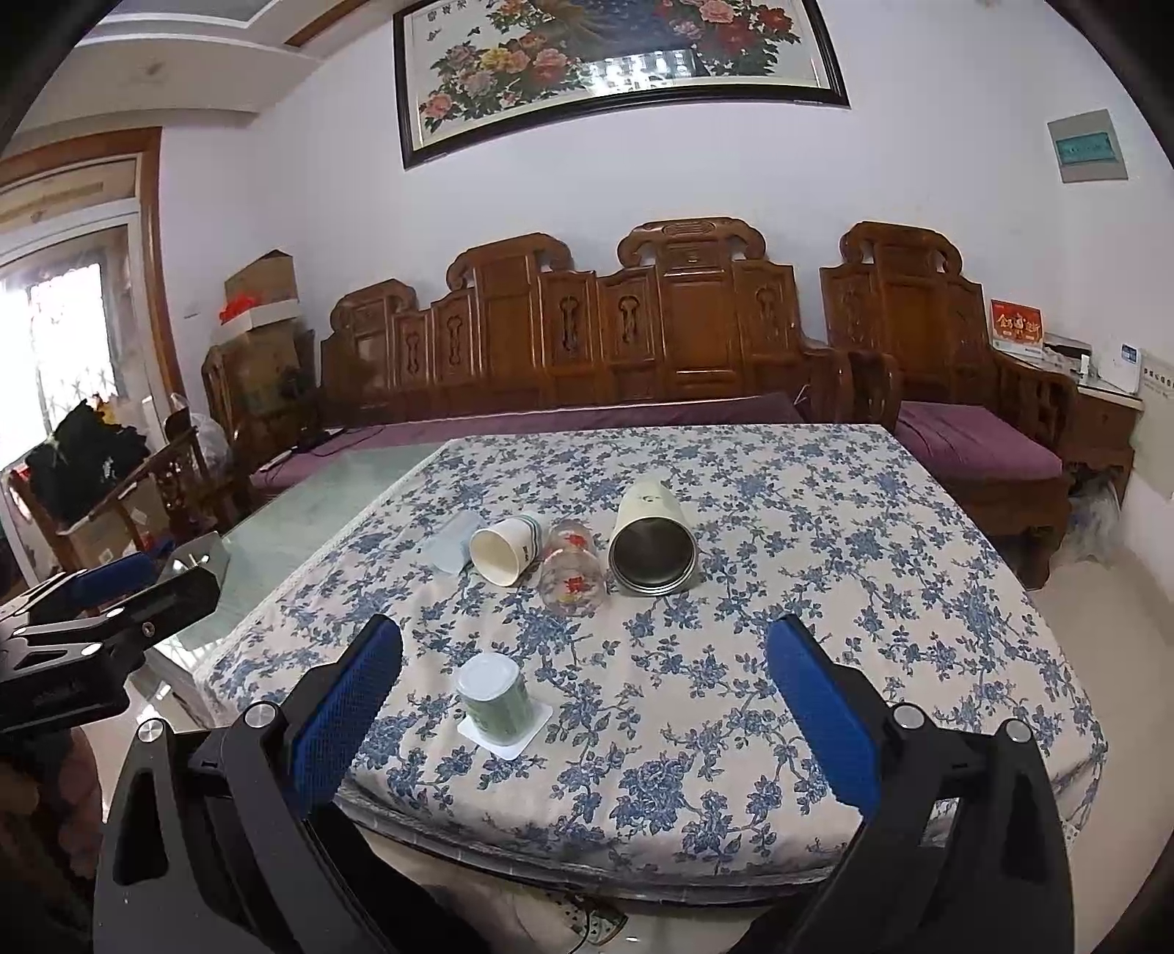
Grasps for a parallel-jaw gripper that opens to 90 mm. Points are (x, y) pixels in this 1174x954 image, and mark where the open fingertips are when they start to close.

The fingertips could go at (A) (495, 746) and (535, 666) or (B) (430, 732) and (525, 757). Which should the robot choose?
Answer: A

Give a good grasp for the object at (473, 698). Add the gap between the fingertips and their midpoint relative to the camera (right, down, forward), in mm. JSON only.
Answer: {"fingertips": [[455, 714], [538, 683]], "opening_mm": 73, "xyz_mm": [-70, 166, 330]}

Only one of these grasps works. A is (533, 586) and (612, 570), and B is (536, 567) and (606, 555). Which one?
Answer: B

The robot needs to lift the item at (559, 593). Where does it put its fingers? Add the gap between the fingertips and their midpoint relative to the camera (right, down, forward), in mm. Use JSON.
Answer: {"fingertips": [[538, 568], [605, 558]], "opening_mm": 76, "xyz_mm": [-15, 80, 501]}

